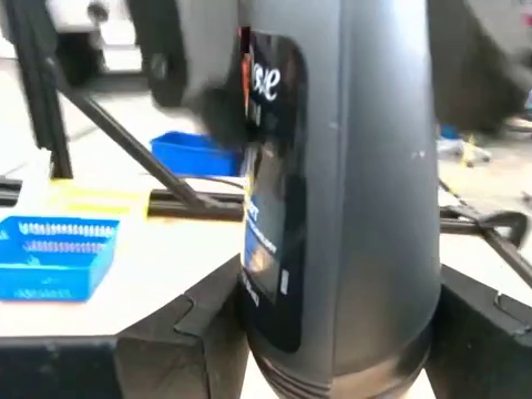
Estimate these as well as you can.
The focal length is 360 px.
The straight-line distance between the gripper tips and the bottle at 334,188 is 0.05 m.
